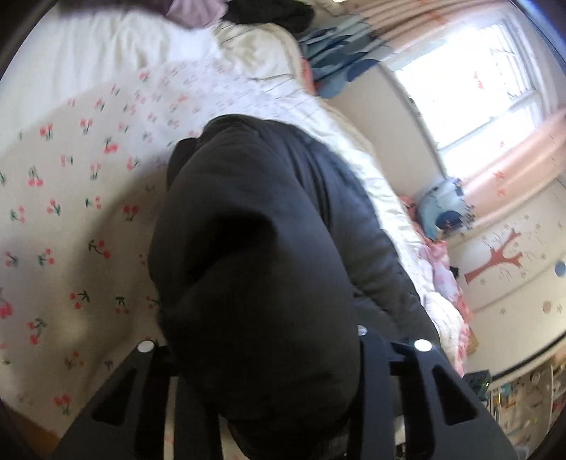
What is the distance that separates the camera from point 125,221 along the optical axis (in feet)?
0.43

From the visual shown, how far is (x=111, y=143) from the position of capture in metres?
0.13

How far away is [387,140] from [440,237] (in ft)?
2.68

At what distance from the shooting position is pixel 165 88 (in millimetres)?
203

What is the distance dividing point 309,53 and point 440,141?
41.31 inches

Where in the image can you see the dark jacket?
(255, 248)

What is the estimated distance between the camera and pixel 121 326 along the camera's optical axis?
0.10m

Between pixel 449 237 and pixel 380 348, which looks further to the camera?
pixel 449 237

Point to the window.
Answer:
[471,92]

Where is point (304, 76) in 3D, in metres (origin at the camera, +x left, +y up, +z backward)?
(-0.092, 0.708, -0.773)

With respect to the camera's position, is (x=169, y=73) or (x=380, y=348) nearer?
(x=380, y=348)

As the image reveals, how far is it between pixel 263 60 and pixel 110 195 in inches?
26.11

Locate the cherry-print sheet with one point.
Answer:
(71, 212)

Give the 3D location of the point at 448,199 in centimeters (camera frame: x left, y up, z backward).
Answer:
(-110.6, 25.0, -114.6)

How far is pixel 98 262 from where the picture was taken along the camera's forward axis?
0.10 metres

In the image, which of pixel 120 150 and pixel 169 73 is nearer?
pixel 120 150

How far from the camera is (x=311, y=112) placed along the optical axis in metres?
0.71

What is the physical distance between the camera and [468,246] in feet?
4.64

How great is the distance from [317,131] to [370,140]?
586 millimetres

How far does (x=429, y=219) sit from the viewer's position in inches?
49.39
